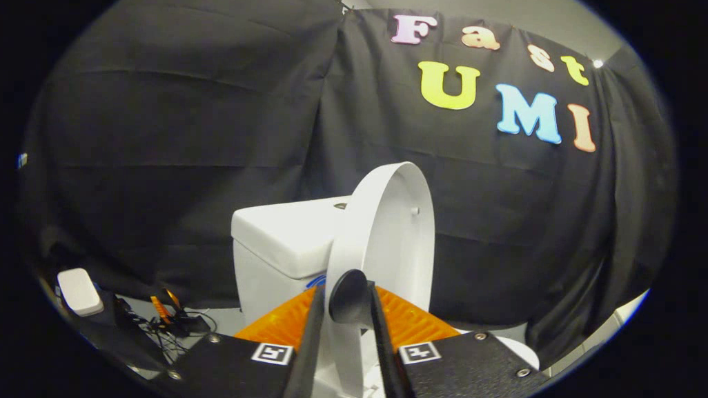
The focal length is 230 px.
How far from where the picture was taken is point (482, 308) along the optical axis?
3.056ft

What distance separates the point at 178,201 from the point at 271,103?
640mm

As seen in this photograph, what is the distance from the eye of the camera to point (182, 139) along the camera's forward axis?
63.5 cm

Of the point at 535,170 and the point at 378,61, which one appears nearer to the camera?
the point at 535,170

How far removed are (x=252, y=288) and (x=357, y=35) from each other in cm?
156.6

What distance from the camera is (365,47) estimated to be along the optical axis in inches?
42.87

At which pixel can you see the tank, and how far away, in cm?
[283, 241], 18.5 cm

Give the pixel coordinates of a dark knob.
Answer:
(348, 296)

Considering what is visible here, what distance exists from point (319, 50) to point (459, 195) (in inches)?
46.24

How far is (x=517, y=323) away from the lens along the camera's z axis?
849mm

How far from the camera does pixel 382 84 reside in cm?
105.1

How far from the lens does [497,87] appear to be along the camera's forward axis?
848mm

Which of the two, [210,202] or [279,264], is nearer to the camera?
[279,264]

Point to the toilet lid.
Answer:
[386, 241]

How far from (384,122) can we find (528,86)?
2.855ft

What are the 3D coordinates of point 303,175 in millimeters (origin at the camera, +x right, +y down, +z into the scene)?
(-275, -148, 1216)

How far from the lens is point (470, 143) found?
3.060 feet

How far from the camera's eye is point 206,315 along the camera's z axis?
2.359 ft

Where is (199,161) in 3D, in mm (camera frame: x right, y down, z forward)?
(-601, -163, 719)

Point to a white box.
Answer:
(79, 291)

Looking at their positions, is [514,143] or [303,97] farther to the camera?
[303,97]
